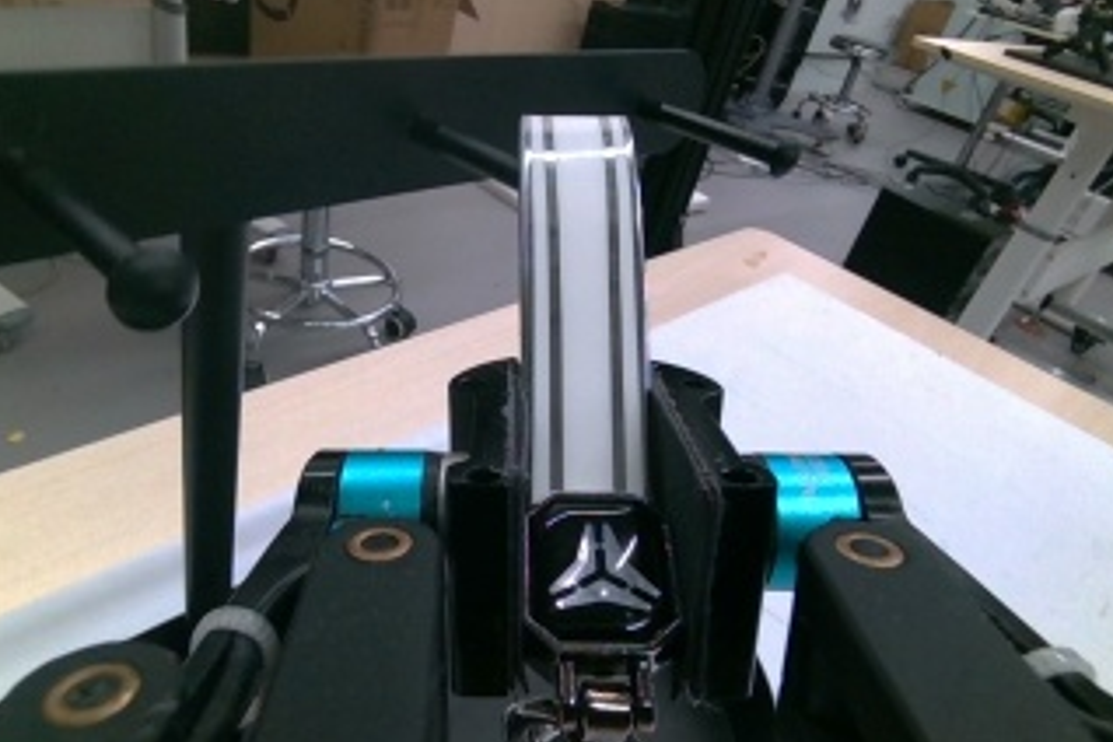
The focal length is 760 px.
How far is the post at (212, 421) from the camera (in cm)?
14.9
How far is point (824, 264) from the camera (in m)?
0.686
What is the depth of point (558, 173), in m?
0.105
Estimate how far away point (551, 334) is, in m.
0.092
